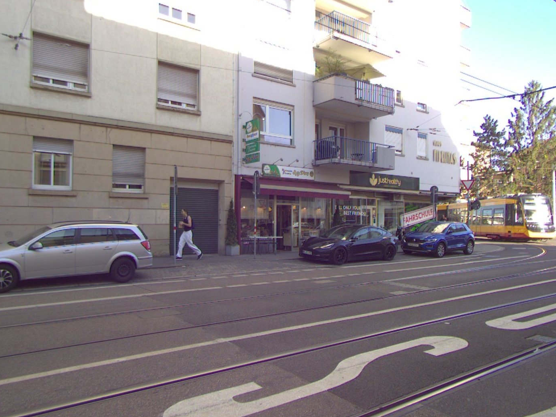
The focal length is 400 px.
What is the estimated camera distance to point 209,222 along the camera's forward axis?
1633 centimetres

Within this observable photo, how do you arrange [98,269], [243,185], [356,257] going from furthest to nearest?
[243,185]
[356,257]
[98,269]

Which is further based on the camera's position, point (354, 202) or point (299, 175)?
point (354, 202)

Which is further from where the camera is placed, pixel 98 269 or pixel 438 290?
pixel 98 269

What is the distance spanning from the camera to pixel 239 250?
55.2ft

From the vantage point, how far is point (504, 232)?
31.7 meters

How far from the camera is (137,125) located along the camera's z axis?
14.1m

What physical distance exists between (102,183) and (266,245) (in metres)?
7.67

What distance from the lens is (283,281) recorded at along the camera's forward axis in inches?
374

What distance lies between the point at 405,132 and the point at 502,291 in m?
16.9

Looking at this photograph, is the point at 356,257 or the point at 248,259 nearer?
the point at 248,259

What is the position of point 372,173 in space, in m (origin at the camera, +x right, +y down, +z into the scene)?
(5.13, -1.83, 22.11)

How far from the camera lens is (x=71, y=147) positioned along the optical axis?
41.9 feet

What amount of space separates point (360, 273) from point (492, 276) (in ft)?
10.9

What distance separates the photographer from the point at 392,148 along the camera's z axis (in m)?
20.7

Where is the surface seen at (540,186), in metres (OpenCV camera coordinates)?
(40.66, -3.25, 64.99)

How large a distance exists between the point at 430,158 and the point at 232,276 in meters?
19.0

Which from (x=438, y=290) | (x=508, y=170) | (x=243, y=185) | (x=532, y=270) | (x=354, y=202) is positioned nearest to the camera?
(x=438, y=290)

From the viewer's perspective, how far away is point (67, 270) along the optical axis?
9.25 m

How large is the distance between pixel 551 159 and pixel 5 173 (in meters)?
62.6

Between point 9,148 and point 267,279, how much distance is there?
892 centimetres

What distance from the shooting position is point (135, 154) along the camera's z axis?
14250 millimetres

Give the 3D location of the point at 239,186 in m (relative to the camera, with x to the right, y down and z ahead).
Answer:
(-1.71, -0.91, 17.23)
